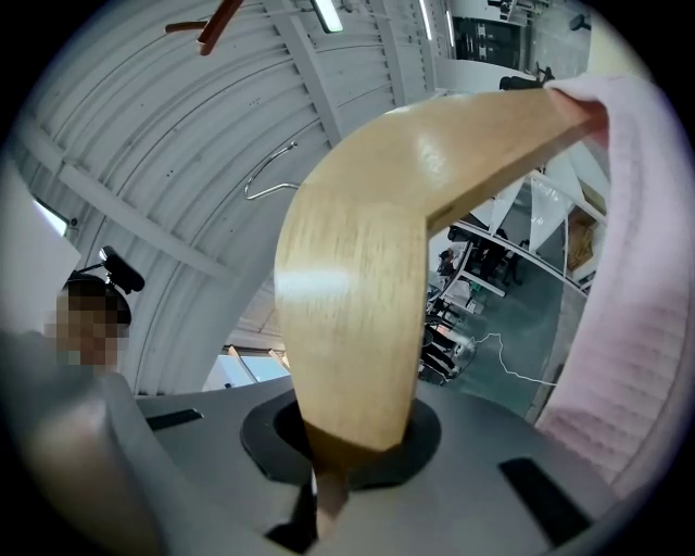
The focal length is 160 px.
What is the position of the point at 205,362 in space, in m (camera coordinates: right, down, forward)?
(-1.495, 0.863, 1.291)

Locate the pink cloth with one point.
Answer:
(629, 283)

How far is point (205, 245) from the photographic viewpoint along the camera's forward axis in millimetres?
1148

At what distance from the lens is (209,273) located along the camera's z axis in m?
1.129

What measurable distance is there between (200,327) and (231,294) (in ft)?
1.553

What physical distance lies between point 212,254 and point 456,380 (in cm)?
329.9

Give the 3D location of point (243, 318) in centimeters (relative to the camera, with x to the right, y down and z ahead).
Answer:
(-307.5, 113.6, 430.2)

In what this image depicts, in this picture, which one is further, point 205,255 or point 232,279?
point 232,279

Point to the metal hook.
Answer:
(267, 191)

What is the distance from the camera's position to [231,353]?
3.763 m

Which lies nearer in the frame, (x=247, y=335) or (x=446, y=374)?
(x=446, y=374)

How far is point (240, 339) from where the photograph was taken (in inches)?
171.19

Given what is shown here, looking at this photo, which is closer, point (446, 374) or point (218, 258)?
point (218, 258)

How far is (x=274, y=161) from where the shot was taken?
1.291 meters

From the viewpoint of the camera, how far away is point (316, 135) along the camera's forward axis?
1.465 metres

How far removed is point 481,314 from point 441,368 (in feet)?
3.629

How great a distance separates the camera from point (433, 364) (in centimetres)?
208.4

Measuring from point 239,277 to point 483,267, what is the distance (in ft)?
9.237

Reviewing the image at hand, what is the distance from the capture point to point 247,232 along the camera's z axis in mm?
1422
